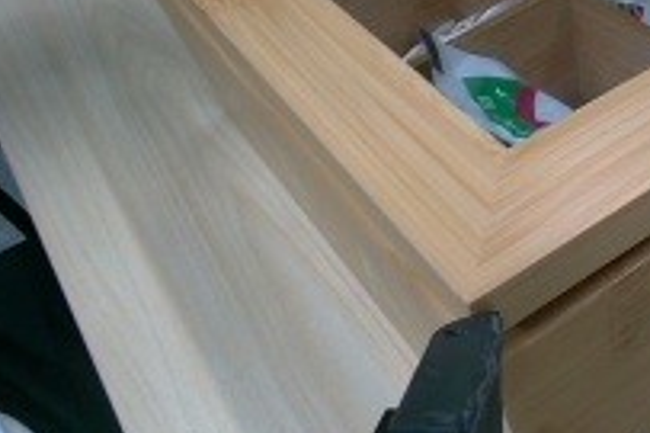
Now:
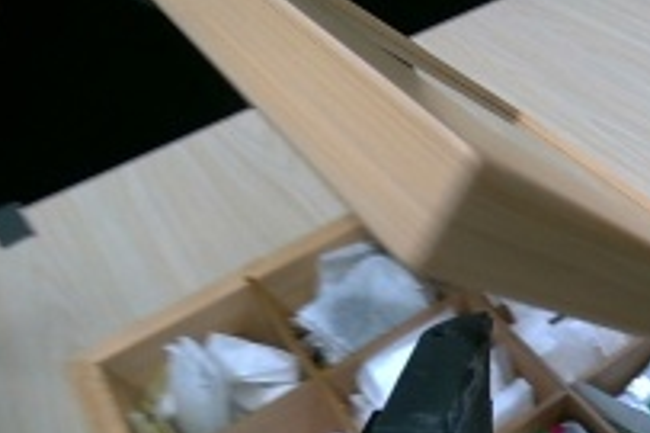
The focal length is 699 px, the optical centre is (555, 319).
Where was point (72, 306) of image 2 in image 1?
[123, 3]
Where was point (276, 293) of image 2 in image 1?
out of view
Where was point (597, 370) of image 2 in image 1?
out of view
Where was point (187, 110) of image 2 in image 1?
out of view
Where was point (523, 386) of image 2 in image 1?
out of view
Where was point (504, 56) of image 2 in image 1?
out of view
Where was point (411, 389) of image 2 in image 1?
on the gripper
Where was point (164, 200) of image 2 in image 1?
out of view
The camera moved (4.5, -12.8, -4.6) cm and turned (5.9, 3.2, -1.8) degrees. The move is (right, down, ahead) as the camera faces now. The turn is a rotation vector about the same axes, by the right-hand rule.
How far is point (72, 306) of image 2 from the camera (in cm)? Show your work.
Match in image 1: (123, 3)
Lens distortion: small
Without the rotation = (123, 3) rotated by (-5.9, -3.2, 1.8) degrees = (96, 63)
Parallax in y = 63 - 306 = -243 px
Pixels from centre = 63 - 319 = -256 px
Depth = (focal length × move down - pixels from centre × move ahead) / parallax = (699 × (-12.8) - (-256) × (-4.6)) / (-243) = (-8947.2 - 1177.6) / (-243) = -10124.8 / (-243) = 41.7 cm
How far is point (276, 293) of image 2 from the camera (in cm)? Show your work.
Match in image 1: out of view, so can't triangulate
Depth by eye ≈ 31.7 cm
